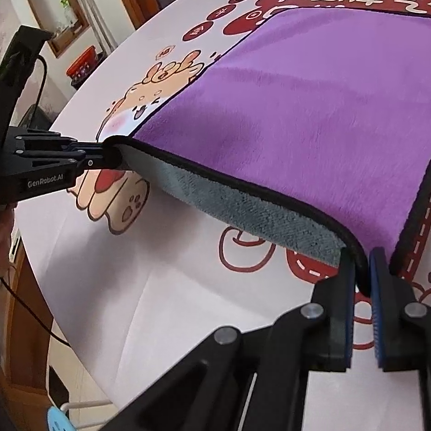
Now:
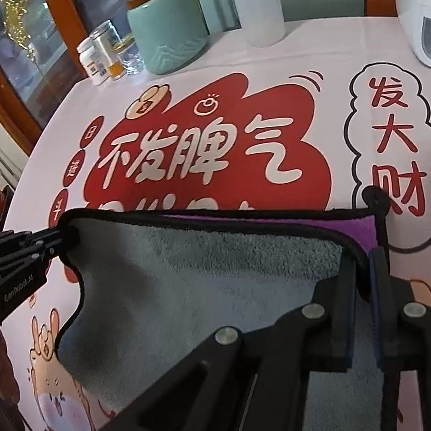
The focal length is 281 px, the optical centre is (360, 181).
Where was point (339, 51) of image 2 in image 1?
out of view
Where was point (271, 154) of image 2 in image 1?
[409, 4]
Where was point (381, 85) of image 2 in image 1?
out of view
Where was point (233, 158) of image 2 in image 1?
[386, 1]
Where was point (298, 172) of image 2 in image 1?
[425, 11]
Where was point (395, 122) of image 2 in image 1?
out of view
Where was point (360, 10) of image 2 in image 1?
out of view
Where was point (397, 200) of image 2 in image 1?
out of view
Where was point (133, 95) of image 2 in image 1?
out of view
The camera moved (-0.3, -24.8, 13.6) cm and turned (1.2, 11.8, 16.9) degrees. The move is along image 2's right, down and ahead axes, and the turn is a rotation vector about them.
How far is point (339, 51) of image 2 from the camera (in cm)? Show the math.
Match in image 1: out of view, so can't triangulate
Depth by eye ~ 33.0 cm
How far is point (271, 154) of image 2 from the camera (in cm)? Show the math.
Match in image 1: (409, 4)
Lens distortion: too large to triangulate
Depth by eye ~ 24.4 cm
